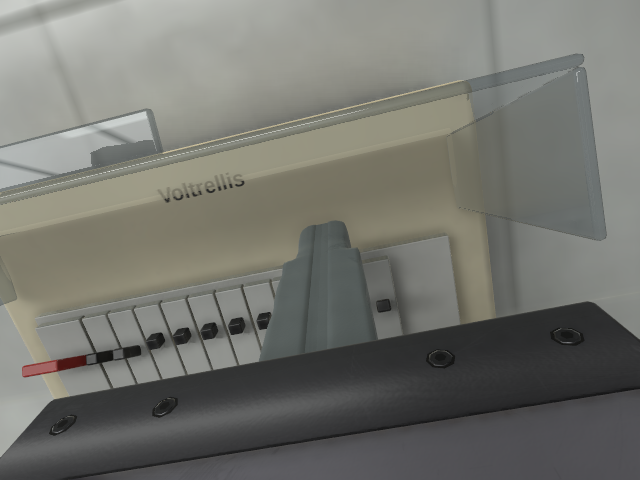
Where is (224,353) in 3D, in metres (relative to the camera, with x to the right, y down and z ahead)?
(-0.061, 0.073, 0.248)

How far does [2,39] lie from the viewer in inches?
10.85

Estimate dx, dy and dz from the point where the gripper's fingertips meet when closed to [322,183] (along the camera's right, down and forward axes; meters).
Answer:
(-0.002, -0.036, 0.037)

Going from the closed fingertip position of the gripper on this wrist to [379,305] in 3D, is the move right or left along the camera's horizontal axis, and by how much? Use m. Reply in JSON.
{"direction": "right", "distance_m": 0.030}

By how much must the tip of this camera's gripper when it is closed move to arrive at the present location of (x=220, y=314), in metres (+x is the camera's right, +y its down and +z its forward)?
(-0.066, 0.043, 0.054)

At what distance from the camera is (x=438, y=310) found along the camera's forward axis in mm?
238

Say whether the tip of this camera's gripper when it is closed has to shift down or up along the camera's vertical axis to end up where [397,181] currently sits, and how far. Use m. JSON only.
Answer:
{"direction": "up", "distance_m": 0.036}

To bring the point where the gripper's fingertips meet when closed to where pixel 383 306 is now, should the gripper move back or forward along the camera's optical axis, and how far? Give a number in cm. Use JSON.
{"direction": "forward", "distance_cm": 2.9}

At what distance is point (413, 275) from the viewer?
0.23 metres

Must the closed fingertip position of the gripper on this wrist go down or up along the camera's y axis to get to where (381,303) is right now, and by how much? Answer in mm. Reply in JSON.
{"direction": "down", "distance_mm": 33}

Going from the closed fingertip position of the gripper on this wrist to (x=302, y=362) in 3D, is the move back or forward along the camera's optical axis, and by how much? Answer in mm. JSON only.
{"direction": "back", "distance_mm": 112}

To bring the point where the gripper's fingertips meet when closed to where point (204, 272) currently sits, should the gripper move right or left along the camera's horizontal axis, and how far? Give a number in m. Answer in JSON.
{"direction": "left", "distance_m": 0.077}

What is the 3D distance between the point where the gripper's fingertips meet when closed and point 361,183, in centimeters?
5.4

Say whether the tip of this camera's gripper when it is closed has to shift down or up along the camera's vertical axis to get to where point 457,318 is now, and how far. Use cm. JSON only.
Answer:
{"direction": "down", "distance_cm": 4.6}

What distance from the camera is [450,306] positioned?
0.777ft

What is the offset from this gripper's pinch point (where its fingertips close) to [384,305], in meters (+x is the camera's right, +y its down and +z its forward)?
(0.032, 0.034, 0.029)

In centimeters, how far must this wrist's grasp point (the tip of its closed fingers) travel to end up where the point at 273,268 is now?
6.3
